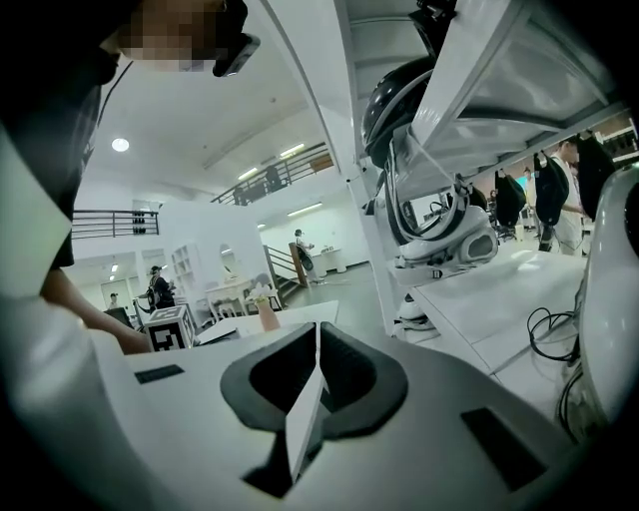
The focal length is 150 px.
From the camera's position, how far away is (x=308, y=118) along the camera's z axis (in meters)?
4.704

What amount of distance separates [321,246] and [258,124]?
16.786 ft

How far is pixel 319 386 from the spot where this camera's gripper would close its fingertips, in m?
0.236

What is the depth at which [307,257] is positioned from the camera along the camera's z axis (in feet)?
15.175

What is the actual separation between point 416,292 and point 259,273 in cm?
271.2

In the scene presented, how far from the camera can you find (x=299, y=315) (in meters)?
0.606

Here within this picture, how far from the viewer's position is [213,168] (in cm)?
558.2

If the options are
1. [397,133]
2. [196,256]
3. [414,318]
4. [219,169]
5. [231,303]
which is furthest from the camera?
[219,169]

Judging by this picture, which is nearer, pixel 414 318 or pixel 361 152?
pixel 414 318

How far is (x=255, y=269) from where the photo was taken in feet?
9.005

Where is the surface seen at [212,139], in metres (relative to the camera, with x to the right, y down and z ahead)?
(-3.992, -4.172, 4.077)

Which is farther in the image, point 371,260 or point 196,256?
point 196,256

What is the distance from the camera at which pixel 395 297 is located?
1.156 m

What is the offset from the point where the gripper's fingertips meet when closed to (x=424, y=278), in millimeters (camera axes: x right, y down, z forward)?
(417, 54, 411)

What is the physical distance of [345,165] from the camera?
3.765 ft

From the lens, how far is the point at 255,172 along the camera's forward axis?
22.110 ft

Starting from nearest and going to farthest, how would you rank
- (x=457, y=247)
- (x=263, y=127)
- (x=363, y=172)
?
(x=457, y=247), (x=363, y=172), (x=263, y=127)

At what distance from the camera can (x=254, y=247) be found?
2.736m

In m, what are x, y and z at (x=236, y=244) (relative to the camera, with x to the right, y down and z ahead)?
(-1.683, -0.156, 2.794)

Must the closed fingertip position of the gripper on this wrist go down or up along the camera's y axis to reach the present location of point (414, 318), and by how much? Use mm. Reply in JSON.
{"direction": "down", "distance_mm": 363}

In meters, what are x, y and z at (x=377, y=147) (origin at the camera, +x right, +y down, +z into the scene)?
(0.136, -0.247, 0.302)

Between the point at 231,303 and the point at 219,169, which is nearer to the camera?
the point at 231,303

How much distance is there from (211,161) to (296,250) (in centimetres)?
571.9

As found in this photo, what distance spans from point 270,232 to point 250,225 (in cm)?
272.0

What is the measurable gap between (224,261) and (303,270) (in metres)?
2.176

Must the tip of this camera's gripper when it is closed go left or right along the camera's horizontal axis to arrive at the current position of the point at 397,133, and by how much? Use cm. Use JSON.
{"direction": "right", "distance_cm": 16.1}

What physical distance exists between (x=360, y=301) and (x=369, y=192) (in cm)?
195.3
